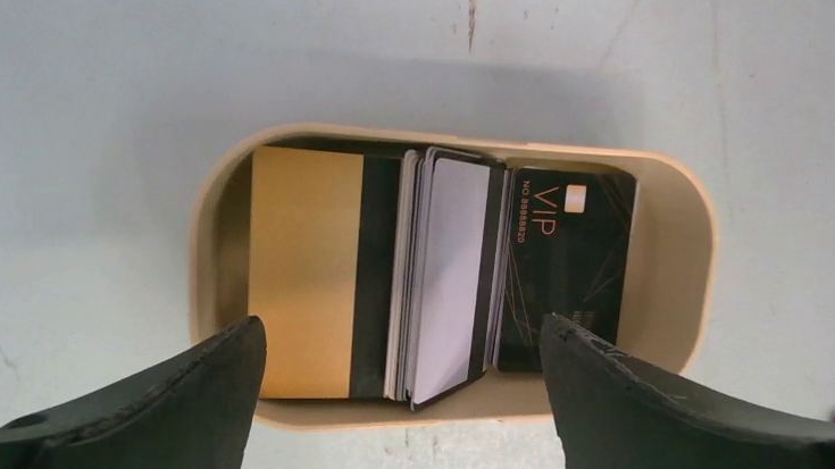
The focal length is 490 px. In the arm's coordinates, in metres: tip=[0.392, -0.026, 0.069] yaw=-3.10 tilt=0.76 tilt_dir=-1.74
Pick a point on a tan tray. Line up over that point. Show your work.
Tan tray: pixel (674, 248)
Going straight down, the gripper lands at: (392, 312)
Offset right in the image: about 0.121 m
Offset up in the image: about 0.018 m
Image right, in the arm's axes = (cos(yaw), sin(yaw)) = (cos(-3.10), sin(-3.10)) = (-0.999, -0.042)
Image up, in the arm's axes = (-sin(yaw), cos(yaw)) = (0.042, -0.999)
Move = offset right * image right + offset up * image up = 0.121 * (-0.999, -0.042) + 0.018 * (0.042, -0.999) = (-0.120, -0.023) m
New position = tip + move = (0.392, -0.026) + (-0.120, -0.023) = (0.272, -0.049) m
Distance to move = sqrt((-0.120)^2 + (-0.023)^2) = 0.122 m
Lined up already (within 0.02 m)? 0.122 >= 0.02, so no
